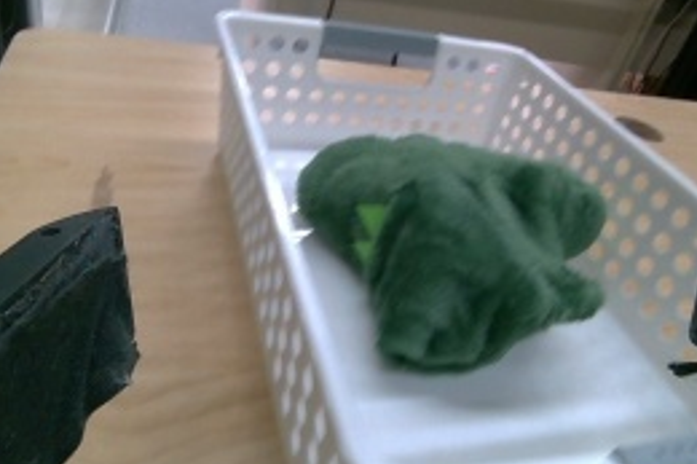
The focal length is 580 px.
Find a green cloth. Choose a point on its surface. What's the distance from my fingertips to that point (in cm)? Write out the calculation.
Where the fingertips would meet: pixel (403, 230), depth ≈ 11.2 cm
Green cloth: pixel (446, 248), depth ≈ 24.3 cm
Forward = object depth - fingertip depth = 24.3 - 11.2 = 13.1 cm
Right of the fingertips ≈ 3.0 cm
Down from the fingertips ≈ 1.0 cm
Straight-line distance = √(forward² + right² + down²) = √(13.1² + 3.0² + 1.0²) = 13.5 cm
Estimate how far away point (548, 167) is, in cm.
27.9
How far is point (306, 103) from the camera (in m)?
0.371
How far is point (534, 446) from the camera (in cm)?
23.7
